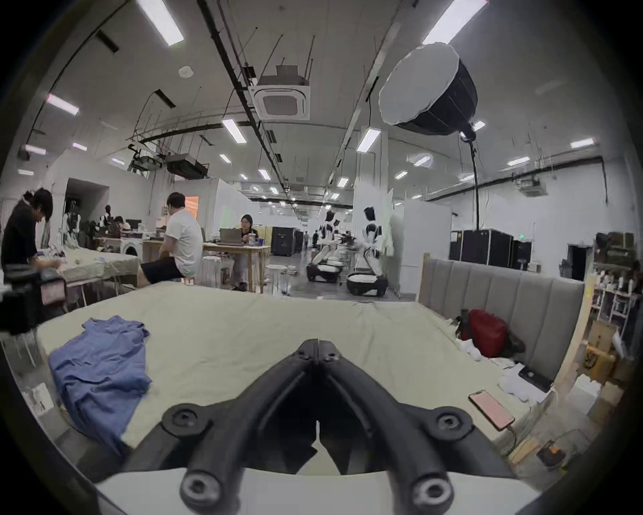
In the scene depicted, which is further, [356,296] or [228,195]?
[228,195]

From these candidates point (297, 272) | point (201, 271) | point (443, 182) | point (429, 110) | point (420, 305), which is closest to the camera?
point (429, 110)

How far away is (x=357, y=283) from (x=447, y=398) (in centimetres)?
276.7

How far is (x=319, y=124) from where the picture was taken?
18.501 ft

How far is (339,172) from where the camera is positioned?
24.972ft

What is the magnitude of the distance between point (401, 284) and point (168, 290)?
3.31m

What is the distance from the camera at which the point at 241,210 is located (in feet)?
25.88

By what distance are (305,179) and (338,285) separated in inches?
240.77

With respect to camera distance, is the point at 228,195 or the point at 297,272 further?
the point at 228,195

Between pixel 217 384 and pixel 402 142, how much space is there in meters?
8.12

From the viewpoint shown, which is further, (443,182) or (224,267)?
(443,182)

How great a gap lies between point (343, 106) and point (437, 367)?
627.5 cm

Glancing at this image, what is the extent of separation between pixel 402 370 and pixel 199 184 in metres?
8.28

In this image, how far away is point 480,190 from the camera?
5.24 m

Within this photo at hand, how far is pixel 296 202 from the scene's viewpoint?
26.752ft

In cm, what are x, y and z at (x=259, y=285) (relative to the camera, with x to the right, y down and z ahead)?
(-96.5, 43.5, 284.2)

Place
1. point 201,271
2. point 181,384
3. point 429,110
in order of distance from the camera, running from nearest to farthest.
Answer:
point 181,384 < point 429,110 < point 201,271

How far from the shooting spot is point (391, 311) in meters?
1.09

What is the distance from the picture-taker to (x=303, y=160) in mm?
7919

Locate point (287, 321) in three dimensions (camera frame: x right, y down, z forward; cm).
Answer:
(-16.2, 30.4, 87.6)

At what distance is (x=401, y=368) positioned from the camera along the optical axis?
0.53 metres

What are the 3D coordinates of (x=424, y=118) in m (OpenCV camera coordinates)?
(0.644, -0.870, 0.867)

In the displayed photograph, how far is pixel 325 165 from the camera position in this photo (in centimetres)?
798.4
